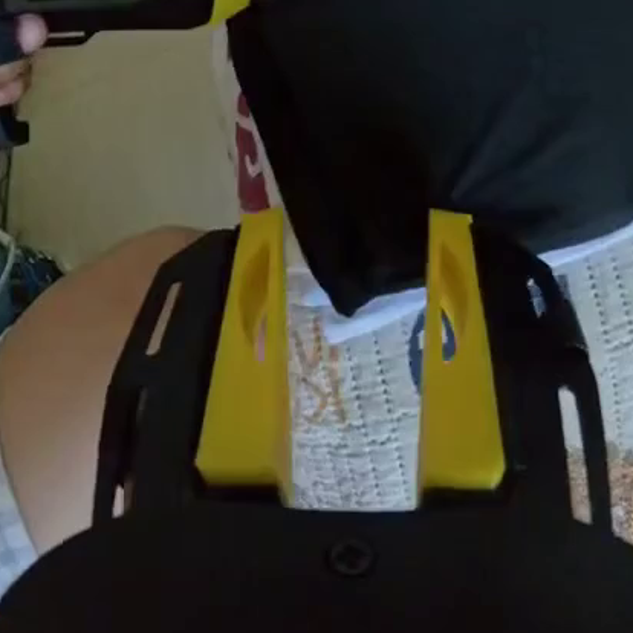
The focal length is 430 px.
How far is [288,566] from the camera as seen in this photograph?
0.169ft

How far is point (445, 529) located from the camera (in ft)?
0.172

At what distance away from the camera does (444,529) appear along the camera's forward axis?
53 mm

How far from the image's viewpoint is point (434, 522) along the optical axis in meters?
0.054

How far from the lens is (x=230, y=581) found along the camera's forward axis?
0.050 m

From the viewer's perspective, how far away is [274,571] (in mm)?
51
